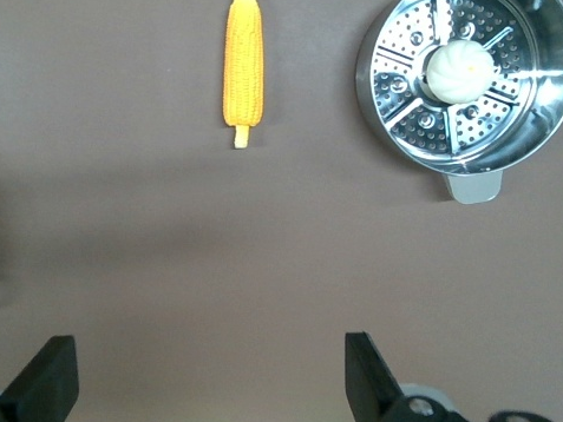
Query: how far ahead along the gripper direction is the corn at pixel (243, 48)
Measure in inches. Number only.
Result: 16.1
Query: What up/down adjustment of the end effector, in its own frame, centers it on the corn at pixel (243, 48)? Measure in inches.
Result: up 6.5
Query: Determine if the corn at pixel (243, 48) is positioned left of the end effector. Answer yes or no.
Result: No.
